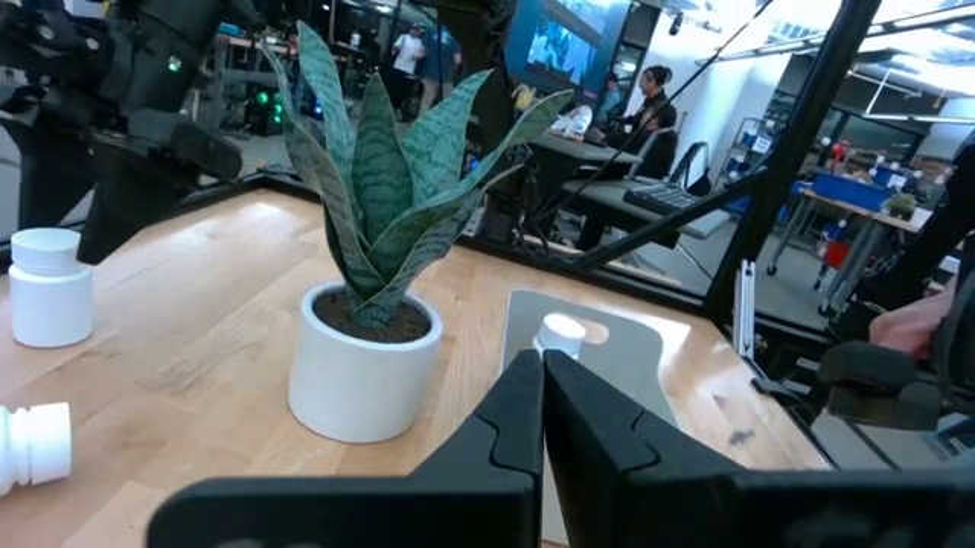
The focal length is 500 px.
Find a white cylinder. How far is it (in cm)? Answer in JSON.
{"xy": [52, 317], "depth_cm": 31.4}
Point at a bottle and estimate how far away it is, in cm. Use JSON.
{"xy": [35, 428], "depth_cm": 22.6}
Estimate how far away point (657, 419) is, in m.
0.07
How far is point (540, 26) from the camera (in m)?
1.36
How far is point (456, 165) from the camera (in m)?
0.31
